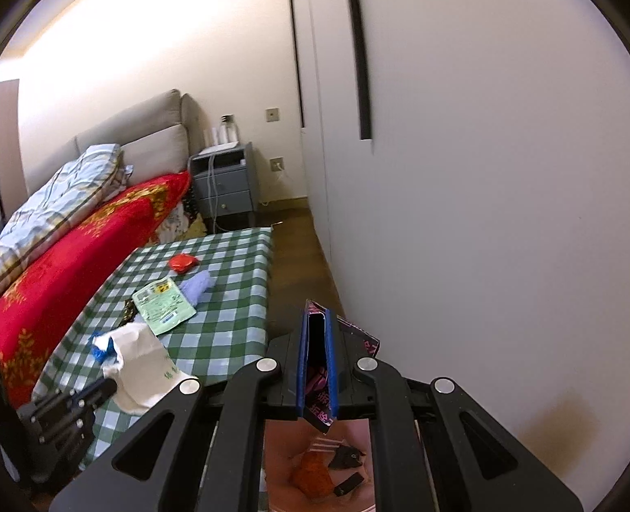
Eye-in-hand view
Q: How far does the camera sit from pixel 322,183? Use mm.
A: 863 mm
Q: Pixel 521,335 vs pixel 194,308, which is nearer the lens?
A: pixel 521,335
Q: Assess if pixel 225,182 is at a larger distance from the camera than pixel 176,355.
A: yes
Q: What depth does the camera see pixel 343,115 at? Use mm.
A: 427 mm
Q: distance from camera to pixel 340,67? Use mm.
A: 366 mm
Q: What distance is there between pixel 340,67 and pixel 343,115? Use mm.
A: 101 mm
